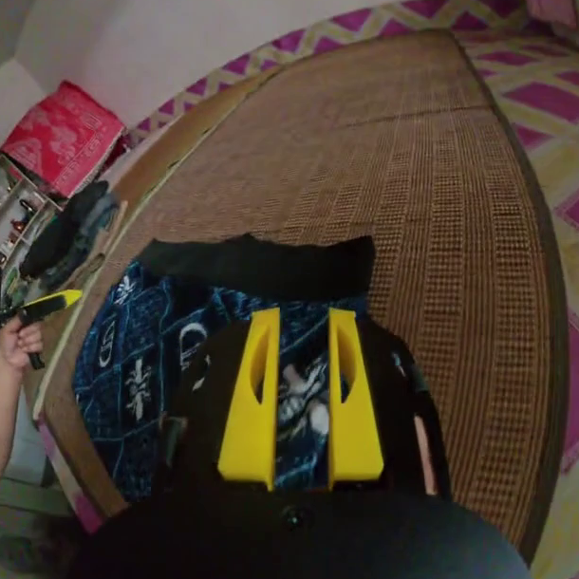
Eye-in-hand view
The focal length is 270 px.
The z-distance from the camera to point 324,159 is 54.6 centimeters.
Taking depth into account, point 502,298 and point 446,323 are 7.2 centimeters apart.
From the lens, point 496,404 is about 19.6 centimeters away.
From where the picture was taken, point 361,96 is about 69.3 centimeters away.
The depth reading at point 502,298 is 23.8 centimeters.
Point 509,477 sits 15.4 centimeters from the camera.
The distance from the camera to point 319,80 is 97.6 centimeters.
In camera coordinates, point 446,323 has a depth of 26.0 centimeters.
